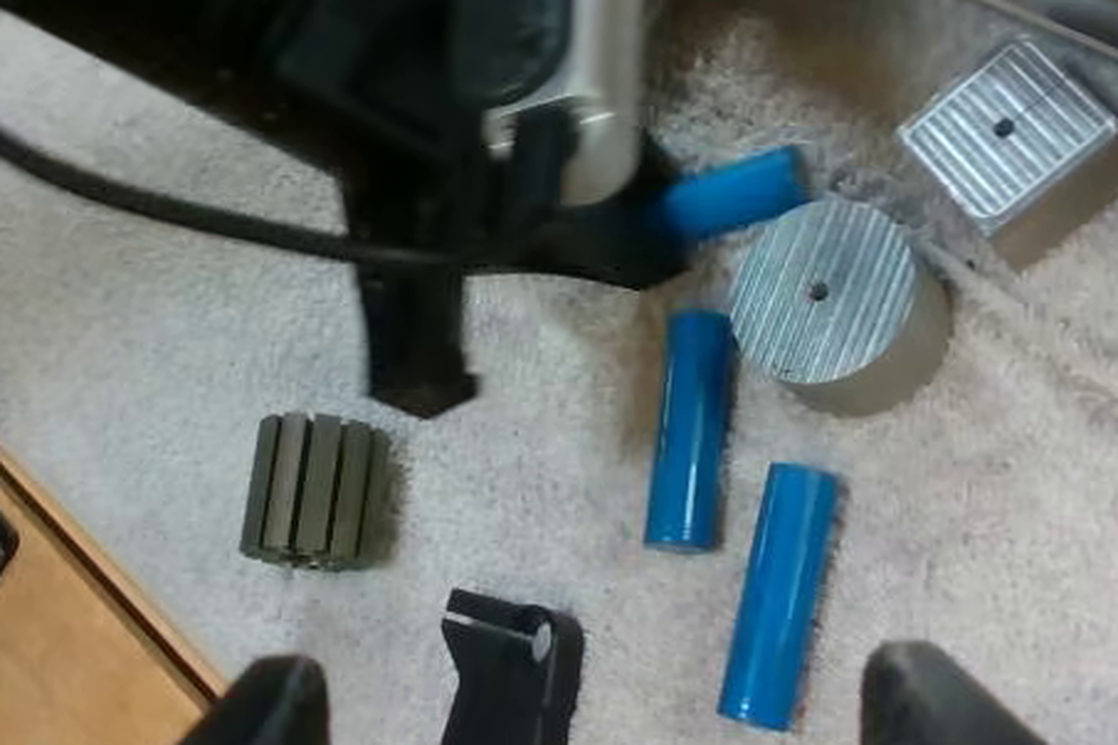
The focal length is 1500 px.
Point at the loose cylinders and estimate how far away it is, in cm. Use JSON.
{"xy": [687, 430], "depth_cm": 39.0}
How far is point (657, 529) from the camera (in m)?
0.386
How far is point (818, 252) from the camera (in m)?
0.372
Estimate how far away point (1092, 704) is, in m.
0.330
